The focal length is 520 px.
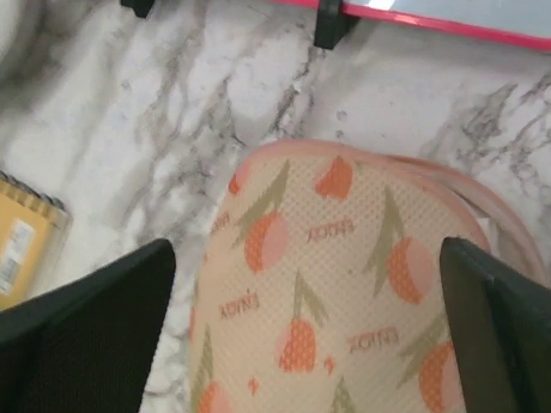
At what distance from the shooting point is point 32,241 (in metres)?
0.376

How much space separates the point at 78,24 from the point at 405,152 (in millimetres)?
277

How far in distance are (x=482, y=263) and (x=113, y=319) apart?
0.081 m

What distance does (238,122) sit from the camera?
0.341 metres

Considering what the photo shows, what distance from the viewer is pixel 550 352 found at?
0.077m

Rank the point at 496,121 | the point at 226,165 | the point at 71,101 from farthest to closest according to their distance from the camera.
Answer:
the point at 71,101 → the point at 226,165 → the point at 496,121

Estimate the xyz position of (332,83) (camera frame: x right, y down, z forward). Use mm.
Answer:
(36, -77, 319)

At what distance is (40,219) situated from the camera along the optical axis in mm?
375

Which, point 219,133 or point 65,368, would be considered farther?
point 219,133

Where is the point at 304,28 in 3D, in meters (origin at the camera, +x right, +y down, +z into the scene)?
(0.020, -0.116, 0.333)

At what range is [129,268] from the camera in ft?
0.394

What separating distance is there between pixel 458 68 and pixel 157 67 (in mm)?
208

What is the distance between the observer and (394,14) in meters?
0.278

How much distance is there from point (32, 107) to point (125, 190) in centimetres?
11.5

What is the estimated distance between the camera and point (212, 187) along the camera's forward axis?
340 mm

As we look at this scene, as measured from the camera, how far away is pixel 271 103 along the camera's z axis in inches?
13.14

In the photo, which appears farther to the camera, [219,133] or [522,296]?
[219,133]

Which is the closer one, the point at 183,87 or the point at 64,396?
the point at 64,396

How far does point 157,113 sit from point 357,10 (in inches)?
6.22

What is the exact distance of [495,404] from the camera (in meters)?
0.104

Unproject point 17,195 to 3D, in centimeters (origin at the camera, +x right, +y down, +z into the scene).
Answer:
(-18.1, -0.8, 38.8)

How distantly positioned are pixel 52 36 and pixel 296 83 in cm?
21.5

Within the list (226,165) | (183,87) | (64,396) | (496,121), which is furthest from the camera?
(183,87)
